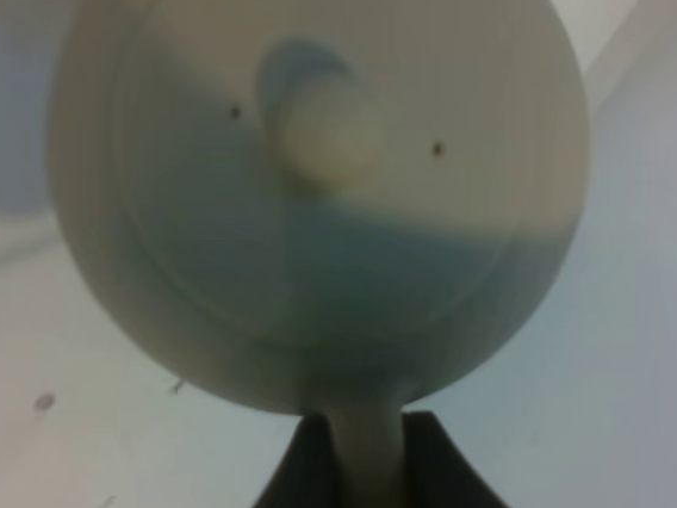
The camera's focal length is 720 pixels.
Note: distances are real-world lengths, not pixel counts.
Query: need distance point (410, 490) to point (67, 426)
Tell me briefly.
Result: distance from point (410, 490) to point (67, 426) is roughly 20.2 cm
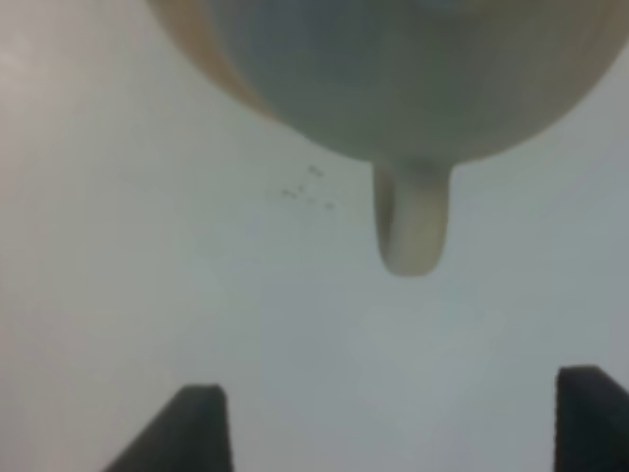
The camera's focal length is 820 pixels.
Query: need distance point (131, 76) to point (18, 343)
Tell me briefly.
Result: distance from point (131, 76) to point (18, 343) is roughly 9.0 cm
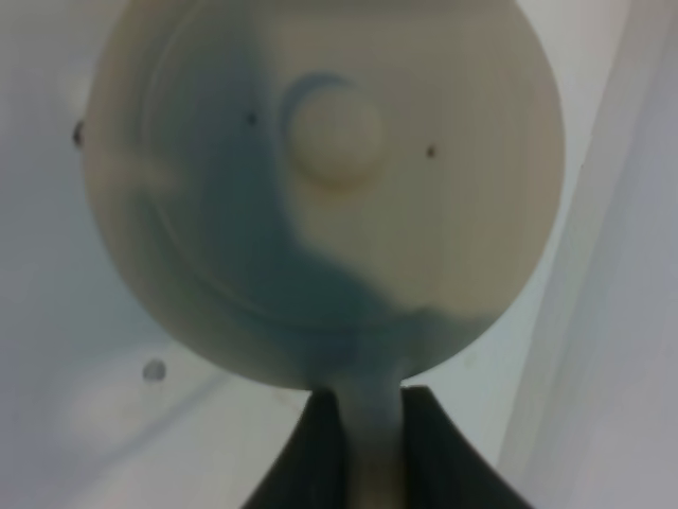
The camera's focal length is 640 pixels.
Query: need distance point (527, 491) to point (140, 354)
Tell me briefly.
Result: distance from point (527, 491) to point (140, 354) is roughly 29.7 cm
